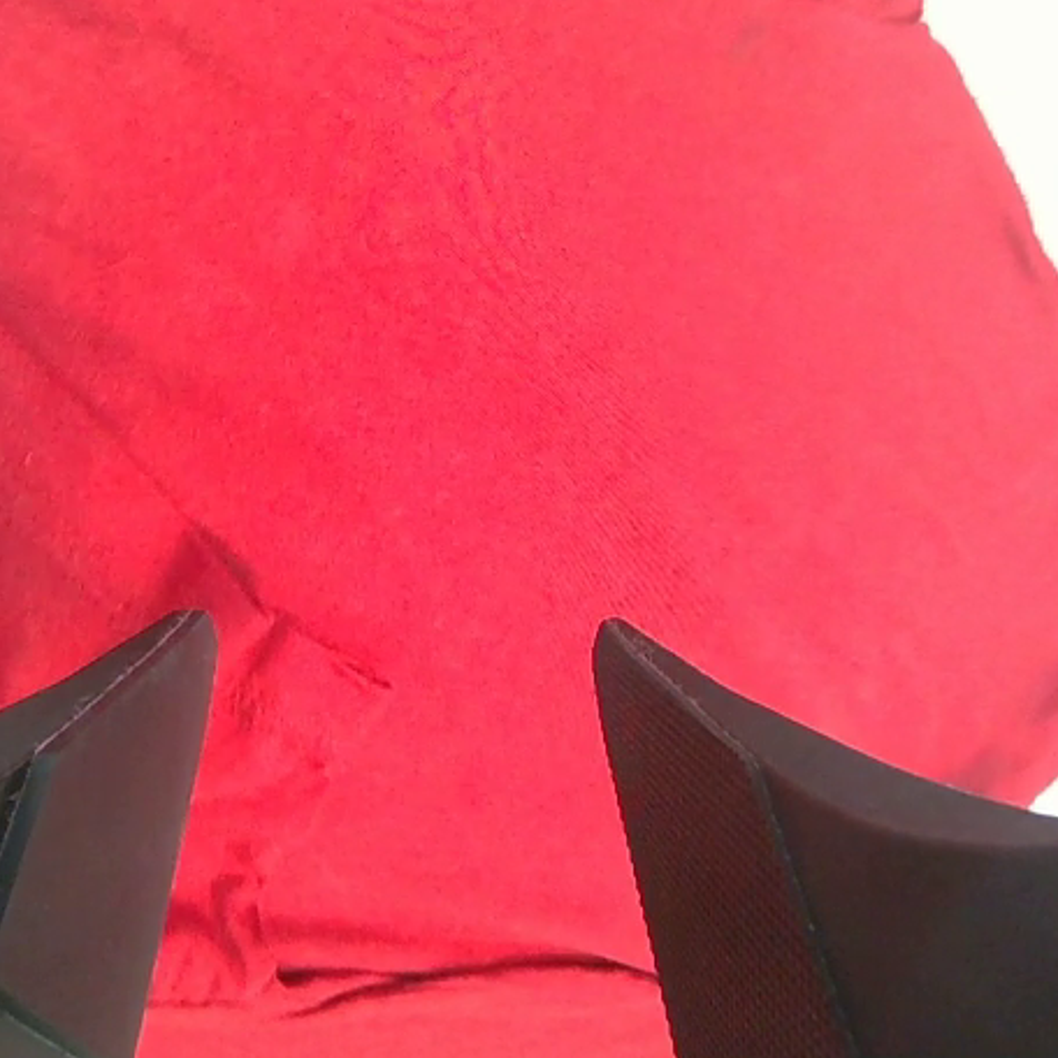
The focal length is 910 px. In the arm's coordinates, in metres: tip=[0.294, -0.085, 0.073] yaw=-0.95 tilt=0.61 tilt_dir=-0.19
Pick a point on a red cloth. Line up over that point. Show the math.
Red cloth: pixel (414, 319)
Where the gripper would land: (282, 505)
Error right in the picture ≈ 0.031 m
Error up in the picture ≈ 0.036 m
Picture right, in the arm's axes = (cos(yaw), sin(yaw)) = (cos(-0.95), sin(-0.95)) = (0.582, -0.813)
Picture up, in the arm's axes = (-sin(yaw), cos(yaw)) = (0.813, 0.582)
Move = error right × picture right + error up × picture up = 0.031 × (0.582, -0.813) + 0.036 × (0.813, 0.582) = (0.047, -0.004) m
New position = tip + move = (0.294, -0.085) + (0.047, -0.004) = (0.341, -0.089) m
Length of the move = √(0.047² + (-0.004)²) = 0.047 m
Lined up before the move (within 0.02 m)? 0.047 ≥ 0.02, so no
